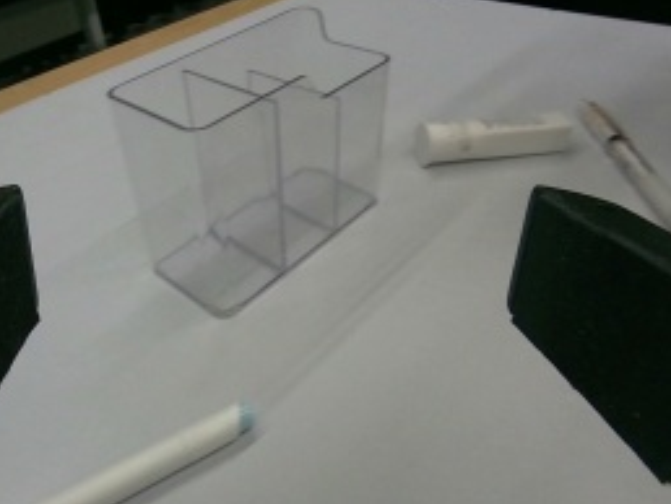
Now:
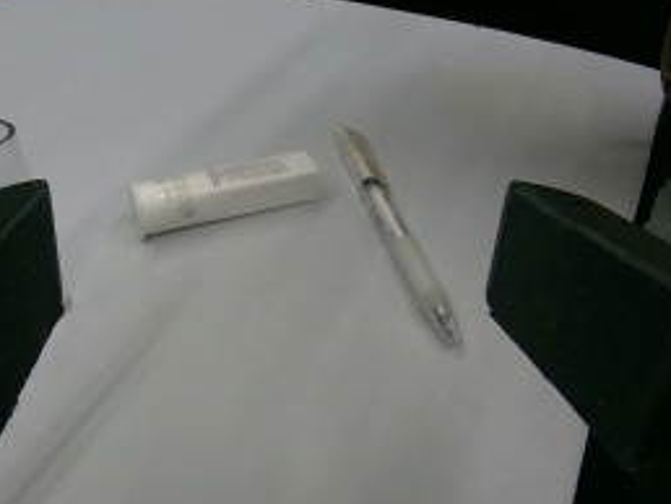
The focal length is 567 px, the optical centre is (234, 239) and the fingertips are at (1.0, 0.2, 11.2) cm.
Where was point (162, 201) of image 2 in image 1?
[447, 136]
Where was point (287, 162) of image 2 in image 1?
[545, 118]
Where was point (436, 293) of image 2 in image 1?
out of view
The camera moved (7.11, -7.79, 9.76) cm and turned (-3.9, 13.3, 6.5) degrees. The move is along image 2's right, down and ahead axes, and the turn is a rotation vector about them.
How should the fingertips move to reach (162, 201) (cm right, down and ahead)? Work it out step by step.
Match in image 1: (447, 136)
Lens distortion: small
With the camera's turn undone = (447, 136) rotated by (3.9, -13.3, -6.5) degrees = (294, 87)
Shift in x = 294 − 162 = 132 px
Pixels from centre = 294 − 234 = 60 px
Depth = (focal length × move right − pixels from centre × move ahead) / shift = (567 × 7.11 − 60 × 9.76) / 132 = (4031.37 − 585.6) / 132 = 3445.77 / 132 = 26.1 cm
Right of the camera = (x − centre x) × depth / focal length = (162 − 234) × 26.1 / 567 = -3.3 cm
Down from the camera = (y − centre y) × depth / focal length = (201 − 239) × 26.1 / 567 = -1.7 cm
Offset = (right, down, depth) − fingertips = (-3.3, -1.7, 26.1) − (1.0, 0.2, 11.2) = (-4.3, -1.9, 14.9) cm
Would the fingertips close on that exact spot? no
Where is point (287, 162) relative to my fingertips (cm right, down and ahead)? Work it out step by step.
Match in image 1: (545, 118)
Lens distortion: small
With the camera's turn undone = (545, 118) rotated by (3.9, -13.3, -6.5) degrees = (379, 65)
Shift in y = 65 − 162 = -97 px
Pixels from centre = 65 − 239 = -174 px
Depth = (focal length × move down − pixels from centre × move ahead) / shift = (567 × (-7.79) − (-174) × 9.76) / (-97) = (-4416.93 − (-1698.24)) / (-97) = -2718.69 / (-97) = 28.0 cm
Right of the camera = (x − centre x) × depth / focal length = (287 − 234) × 28.0 / 567 = 2.6 cm
Down from the camera = (y − centre y) × depth / focal length = (162 − 239) × 28.0 / 567 = -3.8 cm
Offset = (right, down, depth) − fingertips = (2.6, -3.8, 28.0) − (1.0, 0.2, 11.2) = (1.6, -4.0, 16.8) cm
Would the fingertips close on that exact spot? no
